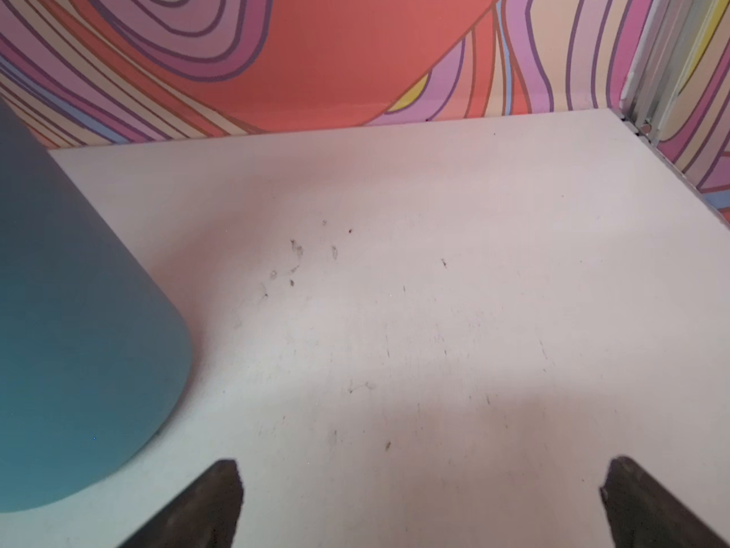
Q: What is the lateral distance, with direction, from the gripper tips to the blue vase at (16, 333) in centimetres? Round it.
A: 12 left
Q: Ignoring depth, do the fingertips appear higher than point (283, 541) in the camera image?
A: yes
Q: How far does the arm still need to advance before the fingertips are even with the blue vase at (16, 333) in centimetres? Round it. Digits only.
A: 3
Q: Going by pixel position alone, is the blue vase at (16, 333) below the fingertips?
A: no
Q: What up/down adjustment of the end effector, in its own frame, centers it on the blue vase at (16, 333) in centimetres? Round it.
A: 2 up
